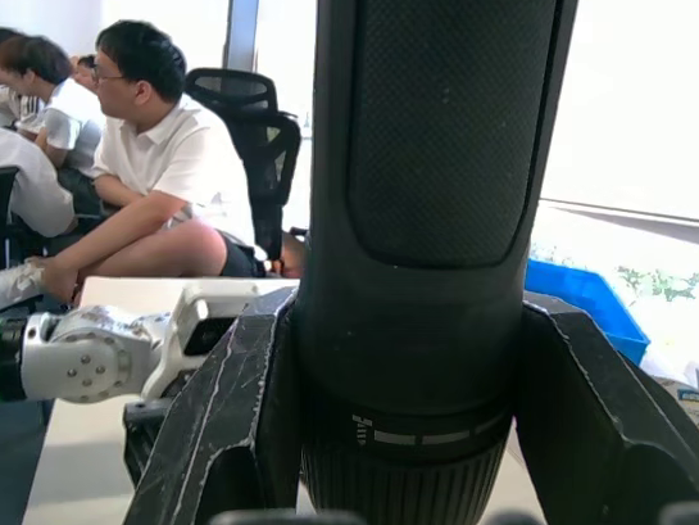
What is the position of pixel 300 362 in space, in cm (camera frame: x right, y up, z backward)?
(-0.8, -1.6, -8.0)

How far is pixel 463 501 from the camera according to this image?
0.276 ft

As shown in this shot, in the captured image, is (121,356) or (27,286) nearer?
(121,356)

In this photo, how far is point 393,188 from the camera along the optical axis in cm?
6.3

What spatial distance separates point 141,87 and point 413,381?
1.33 metres

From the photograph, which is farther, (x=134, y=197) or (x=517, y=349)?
(x=134, y=197)

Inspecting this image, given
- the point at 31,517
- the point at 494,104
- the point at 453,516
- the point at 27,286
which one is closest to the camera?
the point at 494,104

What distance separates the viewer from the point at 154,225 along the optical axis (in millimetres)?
1200

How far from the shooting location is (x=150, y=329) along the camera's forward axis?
1.233 ft

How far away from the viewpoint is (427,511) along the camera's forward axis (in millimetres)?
83

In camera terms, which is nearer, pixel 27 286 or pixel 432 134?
pixel 432 134

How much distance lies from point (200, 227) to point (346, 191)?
3.858 feet

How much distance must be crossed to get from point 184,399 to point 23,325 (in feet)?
1.19

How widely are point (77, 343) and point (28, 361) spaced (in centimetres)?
3.1

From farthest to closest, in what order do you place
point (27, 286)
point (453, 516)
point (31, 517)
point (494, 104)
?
point (27, 286) > point (31, 517) > point (453, 516) > point (494, 104)

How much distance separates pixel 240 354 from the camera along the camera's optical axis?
7.2 cm

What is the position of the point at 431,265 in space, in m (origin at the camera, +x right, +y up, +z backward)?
(0.011, 0.000, -0.066)

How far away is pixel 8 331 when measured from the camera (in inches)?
13.89

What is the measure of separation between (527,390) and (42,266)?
1.31 m

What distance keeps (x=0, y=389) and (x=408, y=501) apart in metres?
0.36

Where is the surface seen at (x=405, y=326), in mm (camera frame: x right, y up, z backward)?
(8, -9, -70)

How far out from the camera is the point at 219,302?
0.32m

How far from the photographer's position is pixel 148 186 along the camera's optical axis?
133.8 centimetres
